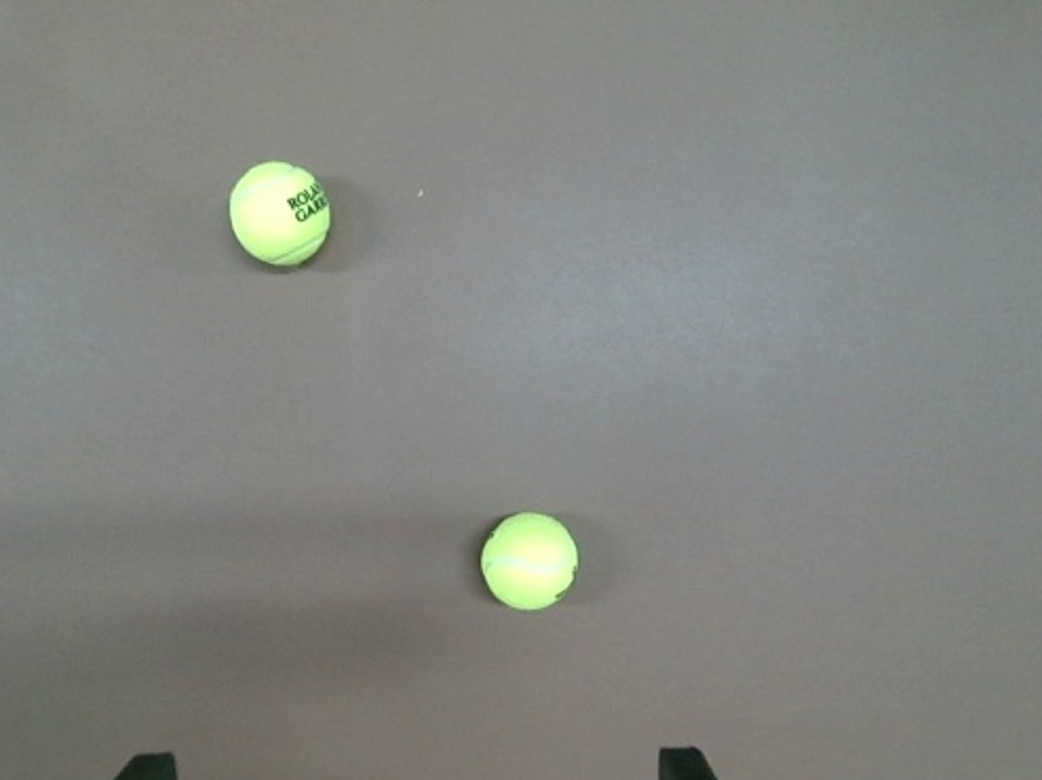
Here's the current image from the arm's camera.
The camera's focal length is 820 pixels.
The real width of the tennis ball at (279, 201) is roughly 6.6 cm.
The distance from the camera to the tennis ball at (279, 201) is 53.8 cm.
